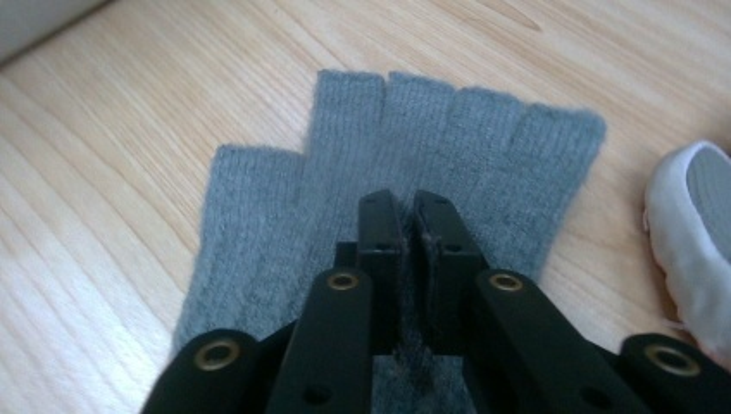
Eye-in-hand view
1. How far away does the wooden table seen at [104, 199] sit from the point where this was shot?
12.1 cm
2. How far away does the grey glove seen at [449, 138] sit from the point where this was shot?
10.7 cm
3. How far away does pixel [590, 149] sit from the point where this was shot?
10.5 cm
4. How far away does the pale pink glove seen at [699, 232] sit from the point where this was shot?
9.8 cm
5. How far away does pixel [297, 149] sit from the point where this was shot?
12.6 cm
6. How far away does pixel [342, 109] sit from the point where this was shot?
11.8 cm
